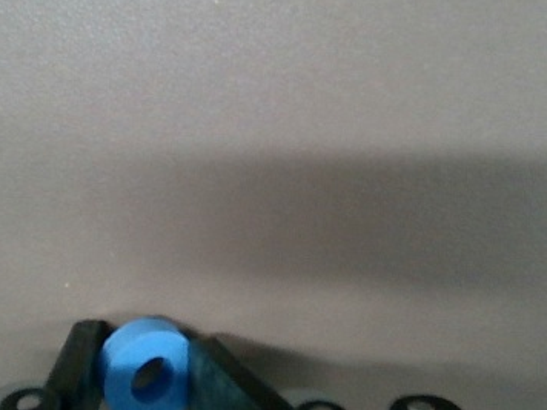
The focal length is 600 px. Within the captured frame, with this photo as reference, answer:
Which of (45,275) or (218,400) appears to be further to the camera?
(45,275)

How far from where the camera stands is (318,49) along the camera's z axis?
0.142 meters

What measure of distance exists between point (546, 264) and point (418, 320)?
0.032m

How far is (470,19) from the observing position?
0.462ft

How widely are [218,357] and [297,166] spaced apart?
0.160 feet

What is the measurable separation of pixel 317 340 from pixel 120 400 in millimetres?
51

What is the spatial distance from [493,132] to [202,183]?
2.77 inches

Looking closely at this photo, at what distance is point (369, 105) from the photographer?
0.145m

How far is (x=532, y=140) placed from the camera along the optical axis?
0.146 m

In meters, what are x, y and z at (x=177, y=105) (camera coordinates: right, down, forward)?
(-0.024, -0.025, 0.145)

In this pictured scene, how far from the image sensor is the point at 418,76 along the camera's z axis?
14.3cm

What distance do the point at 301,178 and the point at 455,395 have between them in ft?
0.217

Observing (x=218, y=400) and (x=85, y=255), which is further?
(x=85, y=255)

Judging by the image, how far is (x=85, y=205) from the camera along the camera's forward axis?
0.493 ft

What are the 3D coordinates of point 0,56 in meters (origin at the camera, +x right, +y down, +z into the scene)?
(-0.070, -0.038, 0.143)

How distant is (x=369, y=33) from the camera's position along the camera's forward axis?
0.141m

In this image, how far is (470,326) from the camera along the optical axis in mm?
156

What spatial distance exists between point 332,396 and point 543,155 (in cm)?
7.8

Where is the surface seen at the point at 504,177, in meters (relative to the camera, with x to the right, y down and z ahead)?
(0.054, -0.007, 0.148)

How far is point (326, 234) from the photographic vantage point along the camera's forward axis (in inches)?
5.95
